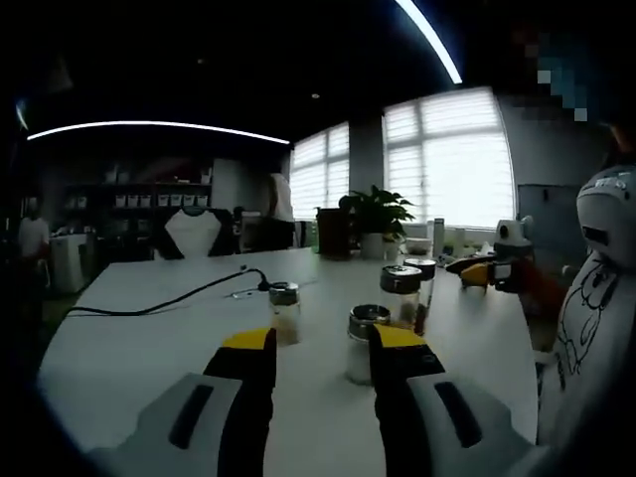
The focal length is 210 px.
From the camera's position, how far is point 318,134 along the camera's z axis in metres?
3.873

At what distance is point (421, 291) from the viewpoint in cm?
28.7

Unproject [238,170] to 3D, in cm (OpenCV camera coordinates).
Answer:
(-227.5, -174.9, 506.3)

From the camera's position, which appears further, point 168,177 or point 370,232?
point 168,177

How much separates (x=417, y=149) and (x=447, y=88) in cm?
103.0

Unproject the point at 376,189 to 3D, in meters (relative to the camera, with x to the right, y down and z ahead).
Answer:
(0.272, -0.244, 1.053)

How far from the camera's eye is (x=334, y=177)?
3.590m

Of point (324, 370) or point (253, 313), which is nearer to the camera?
point (324, 370)

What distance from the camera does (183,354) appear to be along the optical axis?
20.7 centimetres

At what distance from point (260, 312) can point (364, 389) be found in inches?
10.53

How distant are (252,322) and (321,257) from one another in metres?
0.742

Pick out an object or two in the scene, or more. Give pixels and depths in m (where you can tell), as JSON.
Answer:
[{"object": "white table", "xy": [149, 368]}, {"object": "small bottle", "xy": [284, 311], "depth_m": 0.276}, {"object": "potted plant", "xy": [376, 221], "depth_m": 1.006}, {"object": "black cable", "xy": [169, 301]}]

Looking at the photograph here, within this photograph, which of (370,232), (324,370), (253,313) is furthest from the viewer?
(370,232)

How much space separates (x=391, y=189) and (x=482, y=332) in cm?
271.9

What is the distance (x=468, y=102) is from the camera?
1.743m

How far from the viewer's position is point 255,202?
5.409m

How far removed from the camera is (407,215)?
97.0 cm

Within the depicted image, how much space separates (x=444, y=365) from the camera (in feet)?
0.672
